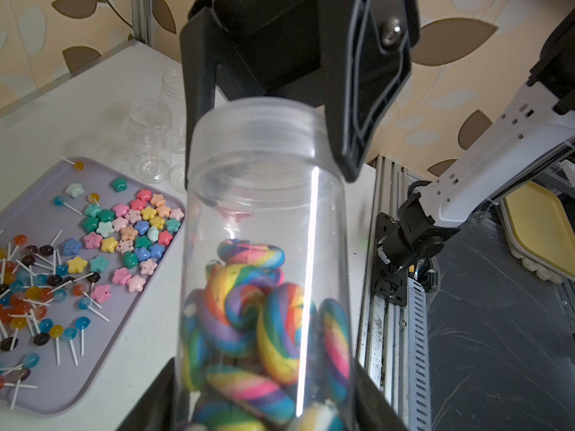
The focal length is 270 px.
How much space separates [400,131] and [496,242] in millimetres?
367

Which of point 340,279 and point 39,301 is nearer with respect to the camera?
point 340,279

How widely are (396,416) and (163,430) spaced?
6.1 centimetres

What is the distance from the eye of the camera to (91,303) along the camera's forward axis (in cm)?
32.3

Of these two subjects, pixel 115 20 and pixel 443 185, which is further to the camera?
pixel 115 20

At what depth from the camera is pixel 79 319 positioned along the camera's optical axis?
307 mm

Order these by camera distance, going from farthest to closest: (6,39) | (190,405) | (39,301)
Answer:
(6,39)
(39,301)
(190,405)

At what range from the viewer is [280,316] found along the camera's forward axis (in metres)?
0.073

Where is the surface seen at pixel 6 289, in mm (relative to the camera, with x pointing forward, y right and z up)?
(290, -342, -84)

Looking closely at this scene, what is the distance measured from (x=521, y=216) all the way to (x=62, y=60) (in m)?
1.172

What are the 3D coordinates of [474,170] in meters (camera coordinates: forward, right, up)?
(0.390, 0.252, 0.058)

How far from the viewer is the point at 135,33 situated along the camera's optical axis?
0.688 meters

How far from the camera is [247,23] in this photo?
0.134 metres

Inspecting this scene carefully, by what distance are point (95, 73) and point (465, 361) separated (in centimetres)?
91.2

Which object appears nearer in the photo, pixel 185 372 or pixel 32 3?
pixel 185 372

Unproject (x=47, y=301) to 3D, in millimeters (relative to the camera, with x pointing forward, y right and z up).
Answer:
(303, -300, -101)

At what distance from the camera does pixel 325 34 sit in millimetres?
94

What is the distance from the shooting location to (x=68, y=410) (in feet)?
0.868

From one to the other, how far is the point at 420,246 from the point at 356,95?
452 mm

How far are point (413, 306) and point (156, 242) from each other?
472mm

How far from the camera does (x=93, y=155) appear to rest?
443 mm

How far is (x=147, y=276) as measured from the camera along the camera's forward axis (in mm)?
366

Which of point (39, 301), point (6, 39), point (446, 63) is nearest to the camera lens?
point (39, 301)
